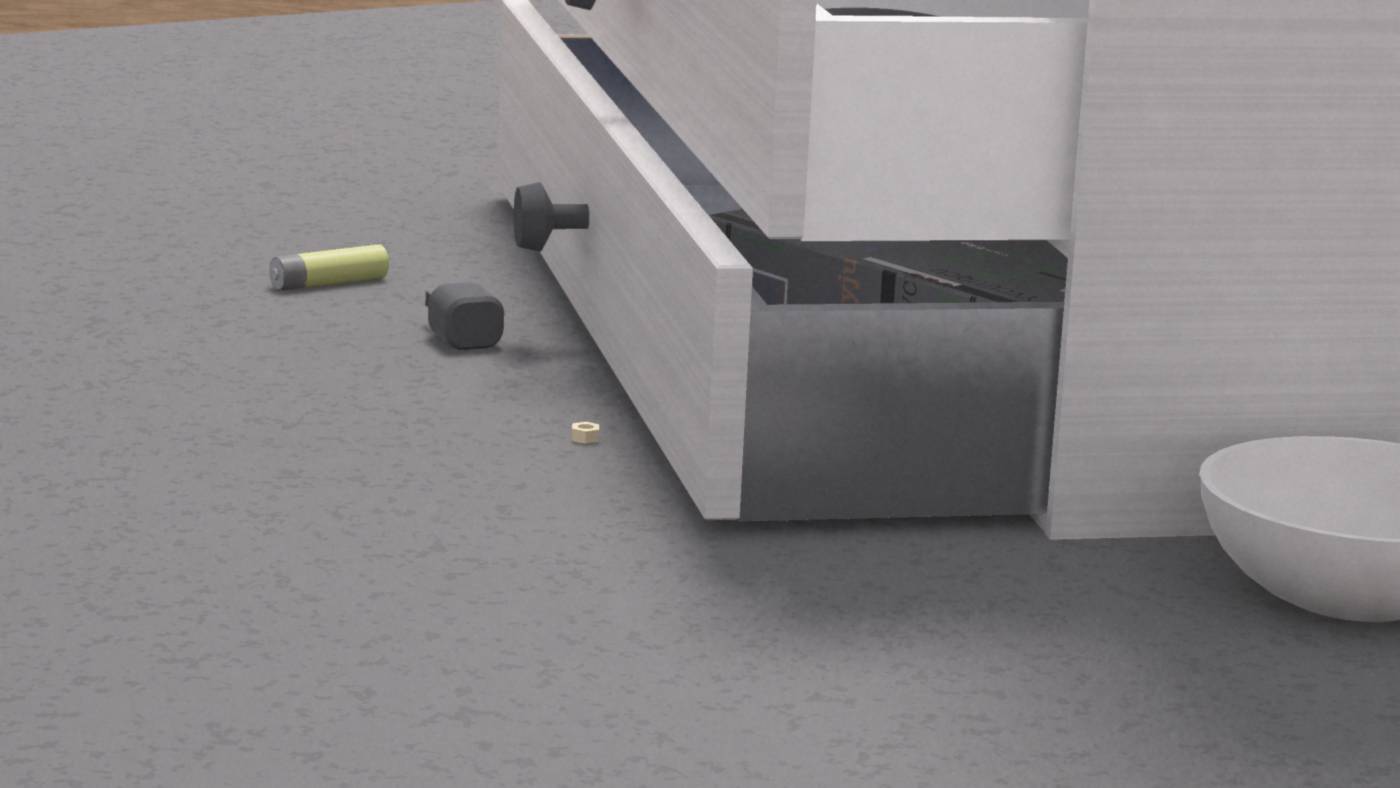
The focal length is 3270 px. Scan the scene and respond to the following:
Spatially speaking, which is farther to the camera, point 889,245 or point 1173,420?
point 889,245

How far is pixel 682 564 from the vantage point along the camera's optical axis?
1076mm

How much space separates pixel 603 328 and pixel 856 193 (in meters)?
0.222

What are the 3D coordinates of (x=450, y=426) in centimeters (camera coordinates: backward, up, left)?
(-120.6, -1.2, 9.2)

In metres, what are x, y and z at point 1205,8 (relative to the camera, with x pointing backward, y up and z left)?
(-1.071, 0.126, -0.165)

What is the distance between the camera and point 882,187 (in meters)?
1.078

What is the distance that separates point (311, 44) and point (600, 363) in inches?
25.20

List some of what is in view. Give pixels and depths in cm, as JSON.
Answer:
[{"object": "charger", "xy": [465, 315], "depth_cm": 129.5}, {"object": "nut", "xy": [585, 433], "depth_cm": 119.1}]

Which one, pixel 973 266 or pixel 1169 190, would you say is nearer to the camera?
pixel 1169 190

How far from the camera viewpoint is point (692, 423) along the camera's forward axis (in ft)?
3.656

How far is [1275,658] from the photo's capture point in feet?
3.345

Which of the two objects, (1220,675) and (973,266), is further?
(973,266)

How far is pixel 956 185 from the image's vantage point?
42.62 inches

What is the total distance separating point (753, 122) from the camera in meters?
1.090

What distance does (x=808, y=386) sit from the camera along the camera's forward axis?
43.04 inches

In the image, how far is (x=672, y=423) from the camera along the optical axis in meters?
1.148

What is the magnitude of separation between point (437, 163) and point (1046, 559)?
0.590m

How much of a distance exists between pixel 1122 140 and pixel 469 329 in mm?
323
